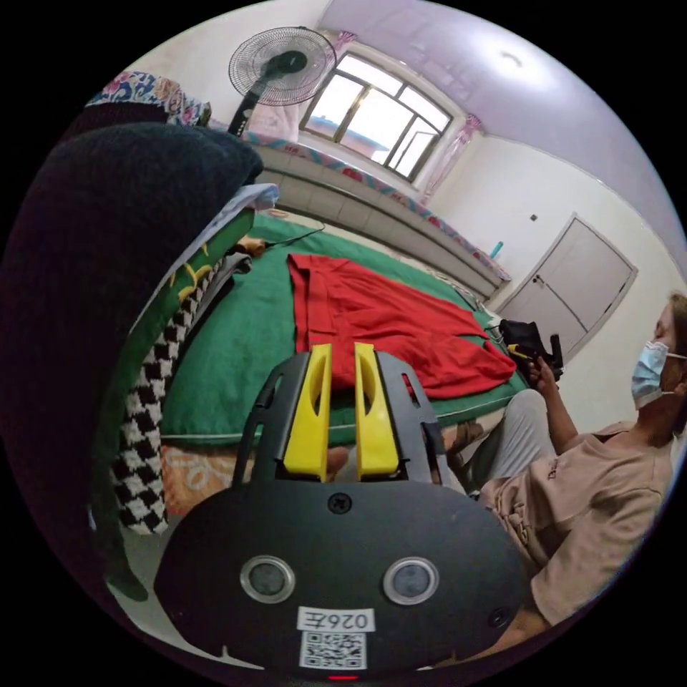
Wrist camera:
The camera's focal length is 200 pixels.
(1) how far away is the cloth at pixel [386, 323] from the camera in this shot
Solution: 40.2 centimetres.
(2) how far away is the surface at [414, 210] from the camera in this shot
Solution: 122.6 centimetres.
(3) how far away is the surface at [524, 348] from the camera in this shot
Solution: 73.4 centimetres.
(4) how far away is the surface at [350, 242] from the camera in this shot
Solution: 71.2 centimetres.
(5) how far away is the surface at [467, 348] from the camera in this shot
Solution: 53.7 centimetres.
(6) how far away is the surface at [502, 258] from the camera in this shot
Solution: 207.7 centimetres.
